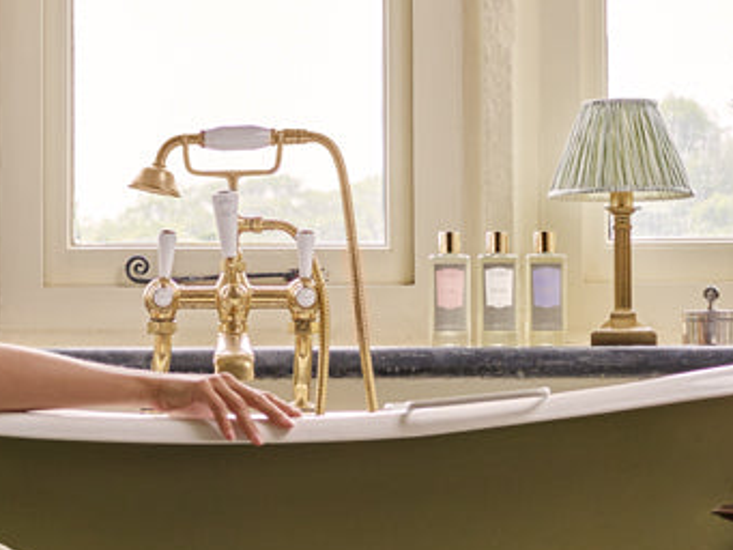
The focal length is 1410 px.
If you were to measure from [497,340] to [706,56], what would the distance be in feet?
2.22

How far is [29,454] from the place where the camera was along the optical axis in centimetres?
140

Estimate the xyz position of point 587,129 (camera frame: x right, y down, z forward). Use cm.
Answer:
(37, -24, 236)

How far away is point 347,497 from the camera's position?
1.45 metres

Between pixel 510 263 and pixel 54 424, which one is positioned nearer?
pixel 54 424

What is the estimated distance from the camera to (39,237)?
8.33ft

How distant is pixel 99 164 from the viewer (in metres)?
2.58

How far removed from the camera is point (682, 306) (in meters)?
2.56

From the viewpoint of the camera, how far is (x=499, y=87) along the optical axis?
253 cm

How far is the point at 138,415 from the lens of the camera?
54.6 inches

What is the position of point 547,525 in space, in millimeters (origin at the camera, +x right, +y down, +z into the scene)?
(187, 261, 1497)

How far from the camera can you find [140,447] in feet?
4.62

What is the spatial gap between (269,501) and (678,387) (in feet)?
1.45

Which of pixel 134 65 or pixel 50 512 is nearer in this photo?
pixel 50 512

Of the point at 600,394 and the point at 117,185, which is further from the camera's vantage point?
the point at 117,185

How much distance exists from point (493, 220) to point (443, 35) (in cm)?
35

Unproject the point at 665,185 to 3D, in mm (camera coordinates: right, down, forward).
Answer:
(477, -144, 2296)

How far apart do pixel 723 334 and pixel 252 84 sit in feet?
3.08

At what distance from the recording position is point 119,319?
2.52 meters

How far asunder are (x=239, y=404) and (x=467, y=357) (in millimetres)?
844

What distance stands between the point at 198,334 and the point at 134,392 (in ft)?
3.70
